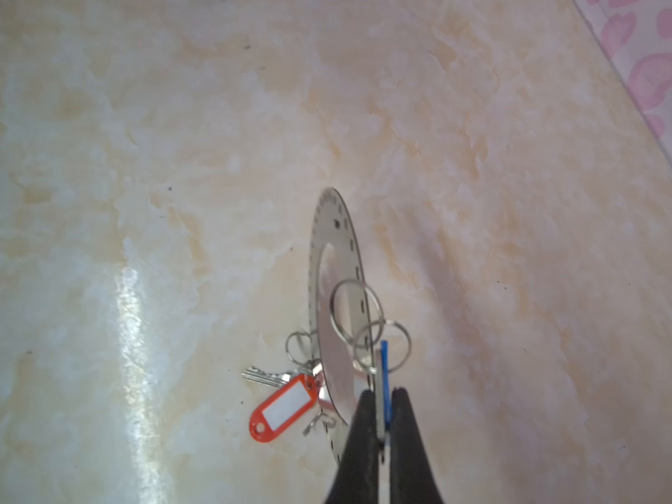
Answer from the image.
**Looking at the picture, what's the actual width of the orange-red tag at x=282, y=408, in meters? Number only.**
0.022

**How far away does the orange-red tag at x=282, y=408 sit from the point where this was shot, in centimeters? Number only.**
20.7

